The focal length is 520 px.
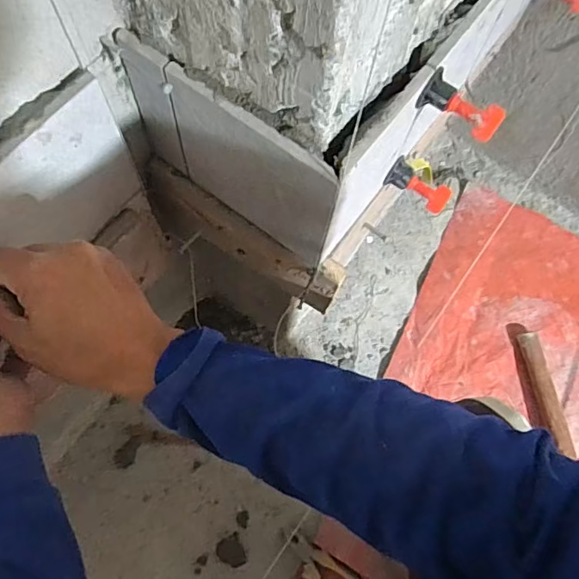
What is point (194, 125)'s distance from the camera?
1.312ft

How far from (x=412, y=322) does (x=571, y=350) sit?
25.7 cm

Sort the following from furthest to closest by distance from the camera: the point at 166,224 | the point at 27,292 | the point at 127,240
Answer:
the point at 166,224 → the point at 127,240 → the point at 27,292

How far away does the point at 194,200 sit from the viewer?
1.681 feet

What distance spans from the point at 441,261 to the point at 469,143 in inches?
8.98

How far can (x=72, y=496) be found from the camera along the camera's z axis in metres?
0.742

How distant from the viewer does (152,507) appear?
76.1cm

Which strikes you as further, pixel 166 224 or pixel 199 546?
pixel 199 546

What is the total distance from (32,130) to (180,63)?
0.109 meters

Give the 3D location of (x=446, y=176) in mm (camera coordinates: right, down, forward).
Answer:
(284, -204, 946)

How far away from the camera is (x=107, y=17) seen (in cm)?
35.5

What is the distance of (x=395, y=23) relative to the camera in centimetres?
31.6

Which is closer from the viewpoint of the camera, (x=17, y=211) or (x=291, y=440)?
(x=291, y=440)

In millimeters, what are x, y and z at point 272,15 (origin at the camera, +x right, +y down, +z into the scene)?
(-9, -146, 275)

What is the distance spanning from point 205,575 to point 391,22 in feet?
2.369

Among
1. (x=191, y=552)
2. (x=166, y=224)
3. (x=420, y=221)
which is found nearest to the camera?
(x=166, y=224)

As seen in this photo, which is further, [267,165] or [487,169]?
[487,169]

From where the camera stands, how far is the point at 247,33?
29.8cm

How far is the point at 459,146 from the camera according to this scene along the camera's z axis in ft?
3.097

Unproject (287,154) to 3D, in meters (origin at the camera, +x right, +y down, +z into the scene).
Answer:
(-0.001, -0.090, 0.348)

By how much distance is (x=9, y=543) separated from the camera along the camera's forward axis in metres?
0.255

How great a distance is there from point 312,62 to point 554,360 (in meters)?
0.734

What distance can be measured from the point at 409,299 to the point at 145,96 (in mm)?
584
